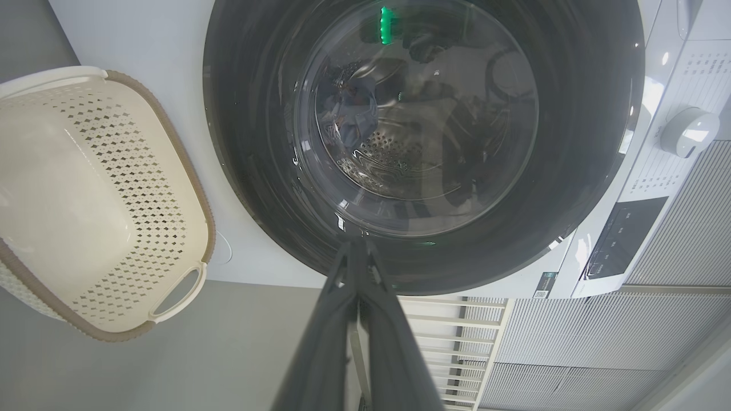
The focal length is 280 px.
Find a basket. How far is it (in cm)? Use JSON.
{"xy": [107, 230], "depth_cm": 41.5}
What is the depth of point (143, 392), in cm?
44.8
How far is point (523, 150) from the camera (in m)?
0.324
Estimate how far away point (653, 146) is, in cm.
29.8
